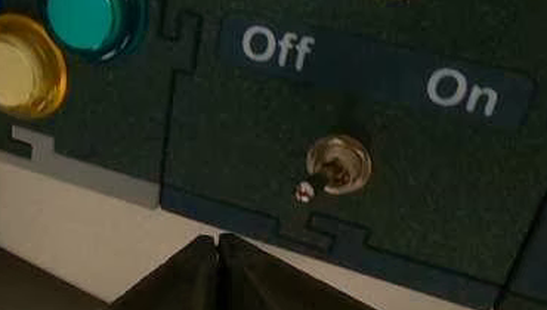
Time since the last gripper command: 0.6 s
**camera to the point located at column 337, row 169 distance pls**
Roughly 0.170 m.

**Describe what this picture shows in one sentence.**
A dark gripper is in front of a dark green control board with a metal toggle switch below Off and On labels, and a yellow and a teal button at the upper left.

**Need to know the nearer one: the point at column 507, row 25 or the point at column 51, row 226.**
The point at column 507, row 25.

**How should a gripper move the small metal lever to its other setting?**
Push the tip of the lever gently sideways toward the On label, without forcing it.

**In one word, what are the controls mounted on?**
Panel

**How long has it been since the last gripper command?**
0.6 seconds

